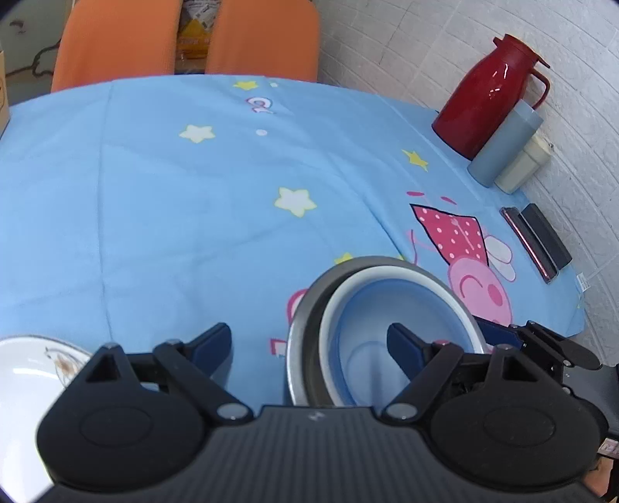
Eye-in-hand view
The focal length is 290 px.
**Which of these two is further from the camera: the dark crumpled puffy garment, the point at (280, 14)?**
Not visible.

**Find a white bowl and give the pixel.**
(348, 294)

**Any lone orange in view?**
No.

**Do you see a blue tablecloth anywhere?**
Yes.

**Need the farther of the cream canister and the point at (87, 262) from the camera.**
cream canister

